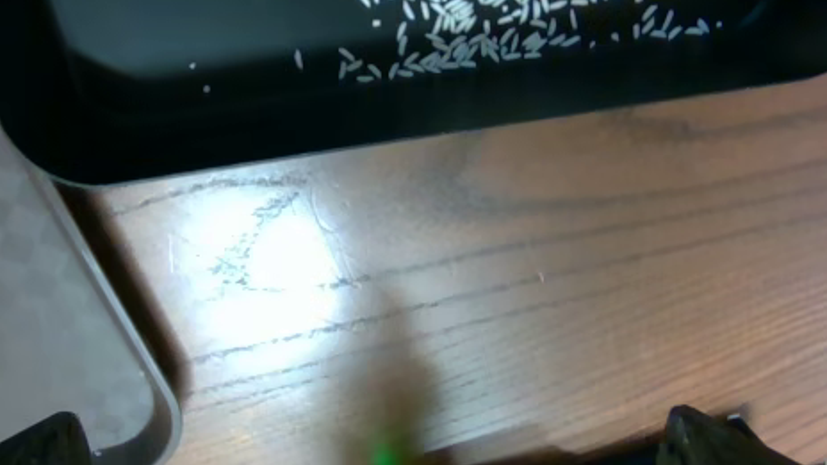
Question: How much distance separates the camera from the black tray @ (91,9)?
(A) 58mm
(B) 105mm
(C) 32mm
(D) 190mm
Answer: D

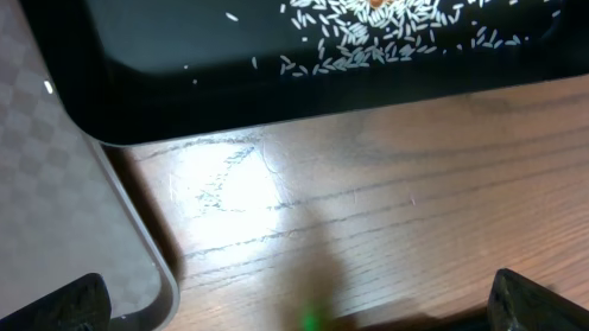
Question: How much distance separates the camera from the black tray @ (116,42)?
(A) 200mm
(B) 95mm
Answer: A

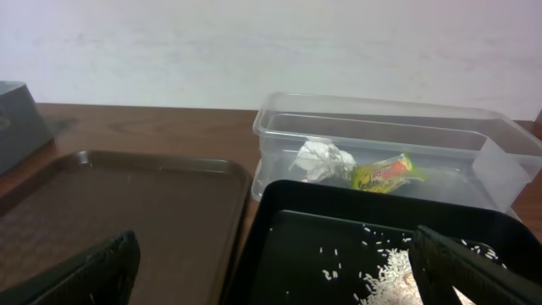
Question: How much distance separates the camera from the black tray @ (313,216)?
(A) 338mm
(B) 216mm
Answer: A

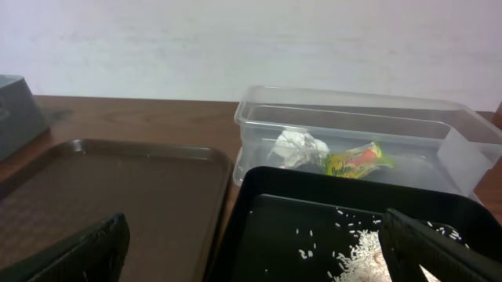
Question: How much distance separates the camera from the black tray @ (290,200)?
(A) 339mm
(B) 188mm
Answer: A

